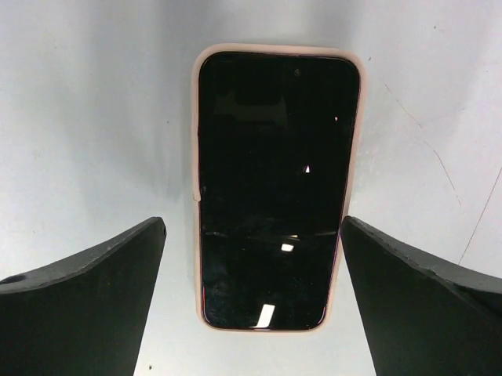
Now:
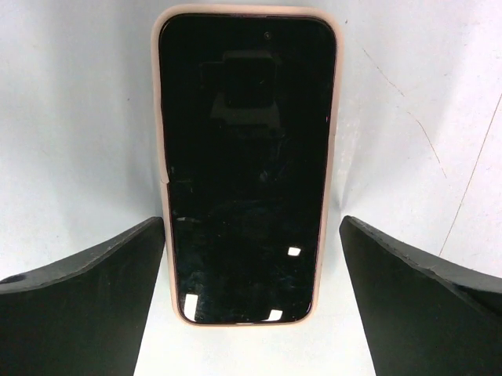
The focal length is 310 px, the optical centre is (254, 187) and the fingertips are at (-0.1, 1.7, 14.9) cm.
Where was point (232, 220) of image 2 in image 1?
[256, 236]
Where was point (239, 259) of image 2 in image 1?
[260, 271]
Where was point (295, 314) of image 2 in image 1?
[309, 323]
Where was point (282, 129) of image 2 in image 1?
[306, 155]
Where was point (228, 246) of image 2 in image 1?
[251, 259]
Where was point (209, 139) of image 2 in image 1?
[238, 161]
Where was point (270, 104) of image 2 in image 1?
[296, 133]
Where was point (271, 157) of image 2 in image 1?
[295, 181]
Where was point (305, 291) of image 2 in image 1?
[319, 302]
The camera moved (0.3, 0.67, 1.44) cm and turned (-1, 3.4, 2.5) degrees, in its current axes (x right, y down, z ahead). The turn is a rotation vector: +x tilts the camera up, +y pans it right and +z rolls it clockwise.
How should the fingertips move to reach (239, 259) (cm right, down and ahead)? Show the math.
Same point in image 1: (260, 271)
Lens distortion: small
With the camera's turn undone = (260, 271) rotated by (1, -3.4, -2.5) degrees = (245, 265)
Shift in x = 245 − 239 = 6 px, too small to triangulate
Estimated depth ≈ 15.6 cm
Right of the camera = (x − centre x) × depth ÷ focal length = (239 − 254) × 15.6 ÷ 310 = -0.8 cm
Down from the camera = (y − centre y) × depth ÷ focal length = (259 − 187) × 15.6 ÷ 310 = 3.6 cm
Offset = (right, down, depth) − fingertips = (-0.8, 3.6, 15.6) − (-0.1, 1.7, 14.9) = (-0.7, 1.9, 0.7) cm
Between the fingers? maybe
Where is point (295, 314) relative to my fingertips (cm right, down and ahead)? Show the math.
Same point in image 1: (309, 323)
Lens distortion: small
With the camera's turn undone = (309, 323) rotated by (1, -3.4, -2.5) degrees = (296, 313)
Shift in x = 296 − 295 = 1 px, too small to triangulate
Estimated depth ≈ 16.8 cm
Right of the camera = (x − centre x) × depth ÷ focal length = (295 − 254) × 16.8 ÷ 310 = 2.2 cm
Down from the camera = (y − centre y) × depth ÷ focal length = (314 − 187) × 16.8 ÷ 310 = 6.9 cm
Offset = (right, down, depth) − fingertips = (2.2, 6.9, 16.8) − (-0.1, 1.7, 14.9) = (2.3, 5.2, 1.9) cm
Between the fingers? no
